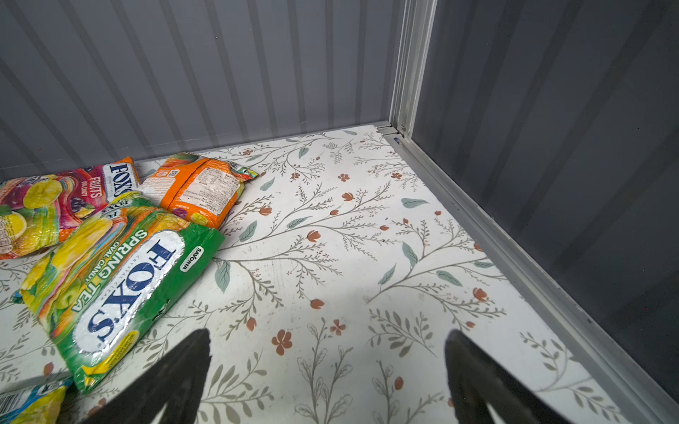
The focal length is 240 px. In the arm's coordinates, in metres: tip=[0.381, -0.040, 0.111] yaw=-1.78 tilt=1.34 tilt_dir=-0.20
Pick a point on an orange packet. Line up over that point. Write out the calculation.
Orange packet: pixel (196, 186)
Going straight down, the gripper lands at: (328, 410)
Error right in the image ~ -0.154 m
Error up in the image ~ 0.195 m
Image right, in the arm's axes = (cos(yaw), sin(yaw)) = (cos(-1.78), sin(-1.78)) = (-0.208, -0.978)
Image up, in the arm's axes = (-sin(yaw), cos(yaw)) = (0.978, -0.208)
Move = error right * image right + error up * image up = -0.154 * (-0.208, -0.978) + 0.195 * (0.978, -0.208) = (0.223, 0.110) m
Target = tip + move = (0.381, -0.040) + (0.223, 0.110) = (0.604, 0.070) m
Distance to move = sqrt(0.223**2 + 0.110**2) = 0.249 m
Lined up before moving (within 0.02 m)? 0.249 >= 0.02, so no
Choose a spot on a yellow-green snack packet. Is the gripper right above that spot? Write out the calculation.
Yellow-green snack packet: pixel (97, 290)
Going straight down, the gripper lands at: (328, 410)
Error right in the image ~ -0.185 m
Error up in the image ~ 0.069 m
Image right, in the arm's axes = (cos(yaw), sin(yaw)) = (cos(-1.78), sin(-1.78)) = (-0.208, -0.978)
Image up, in the arm's axes = (-sin(yaw), cos(yaw)) = (0.978, -0.208)
Move = error right * image right + error up * image up = -0.185 * (-0.208, -0.978) + 0.069 * (0.978, -0.208) = (0.106, 0.167) m
Target = tip + move = (0.381, -0.040) + (0.106, 0.167) = (0.487, 0.127) m
Distance to move = sqrt(0.106**2 + 0.167**2) = 0.198 m
Lined up (within 0.02 m)? 0.198 >= 0.02, so no
